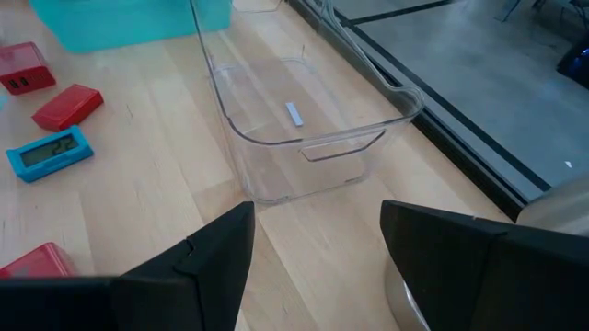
Query: Is the blue clock located at the right of the gripper, in this picture?
(A) No
(B) Yes
Result: A
Query: Give the fingertip-relative position of the red block at (x=25, y=74), gripper frame.
(A) right: 0.319 metres; up: 0.031 metres; forward: 0.258 metres
(B) left: 0.319 metres; down: 0.031 metres; forward: 0.258 metres
(C) left: 0.319 metres; up: 0.031 metres; forward: 0.258 metres
(D) right: 0.319 metres; down: 0.031 metres; forward: 0.258 metres
Result: C
Query: how far is the blue clock in front of gripper along the direction its pointing
(A) 0.406 metres
(B) 0.269 metres
(C) 0.614 metres
(D) 0.178 metres
Result: D
